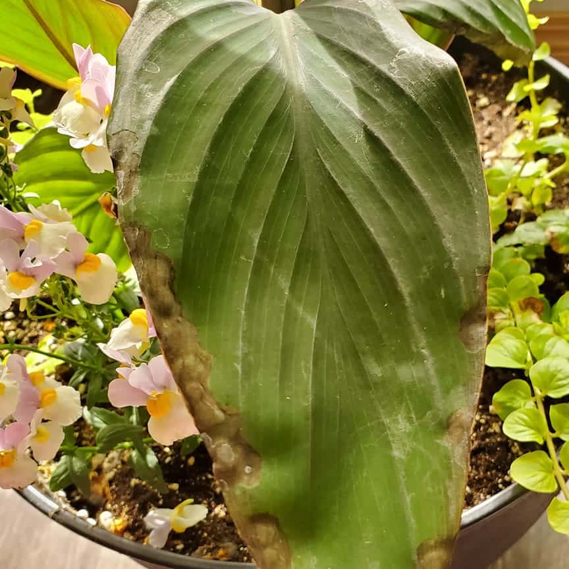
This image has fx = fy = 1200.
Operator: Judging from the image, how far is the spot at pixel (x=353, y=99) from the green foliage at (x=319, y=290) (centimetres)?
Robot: I get 6.4 cm.
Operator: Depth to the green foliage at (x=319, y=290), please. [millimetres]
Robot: About 363 mm.
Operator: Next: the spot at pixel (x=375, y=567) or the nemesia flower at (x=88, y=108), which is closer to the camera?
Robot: The spot at pixel (x=375, y=567), it seems.
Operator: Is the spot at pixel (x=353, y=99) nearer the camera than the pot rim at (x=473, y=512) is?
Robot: yep
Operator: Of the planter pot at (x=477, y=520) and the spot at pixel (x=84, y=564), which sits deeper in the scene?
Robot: The spot at pixel (x=84, y=564) is further.
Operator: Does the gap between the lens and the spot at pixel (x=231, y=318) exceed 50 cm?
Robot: nope
